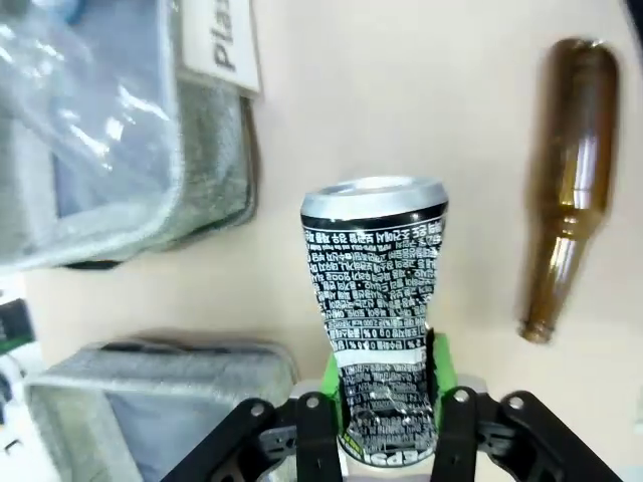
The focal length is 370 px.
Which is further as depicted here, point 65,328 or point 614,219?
point 65,328

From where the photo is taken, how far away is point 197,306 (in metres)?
0.260

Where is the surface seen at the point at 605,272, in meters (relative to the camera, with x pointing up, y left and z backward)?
(-0.015, -0.209, -0.207)

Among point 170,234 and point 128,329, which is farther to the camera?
point 128,329

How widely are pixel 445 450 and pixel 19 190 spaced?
35.5 cm

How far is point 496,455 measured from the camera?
0.289 feet

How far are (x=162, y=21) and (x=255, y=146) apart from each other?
107 mm

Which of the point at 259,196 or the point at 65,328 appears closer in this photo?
the point at 259,196

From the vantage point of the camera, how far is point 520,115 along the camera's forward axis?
201 millimetres

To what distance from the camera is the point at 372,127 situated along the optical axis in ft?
0.716

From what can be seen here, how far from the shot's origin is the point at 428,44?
20.3 cm

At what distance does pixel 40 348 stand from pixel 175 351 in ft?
0.689

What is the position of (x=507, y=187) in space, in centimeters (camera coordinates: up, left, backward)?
(4.1, -12.2, -21.1)

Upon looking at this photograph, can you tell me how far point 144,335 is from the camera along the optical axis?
274 mm

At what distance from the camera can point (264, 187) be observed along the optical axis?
0.236 metres

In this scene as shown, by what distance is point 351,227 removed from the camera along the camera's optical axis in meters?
0.100

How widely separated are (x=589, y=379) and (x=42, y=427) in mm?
448

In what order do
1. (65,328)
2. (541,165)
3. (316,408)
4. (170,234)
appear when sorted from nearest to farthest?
1. (316,408)
2. (170,234)
3. (541,165)
4. (65,328)

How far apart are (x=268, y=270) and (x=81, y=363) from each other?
0.511 ft

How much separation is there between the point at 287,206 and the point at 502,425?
184 mm

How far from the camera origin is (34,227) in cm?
25.6

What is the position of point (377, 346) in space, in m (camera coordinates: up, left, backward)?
(-0.030, -0.019, -0.113)

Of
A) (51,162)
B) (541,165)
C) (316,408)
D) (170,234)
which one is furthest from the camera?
(51,162)
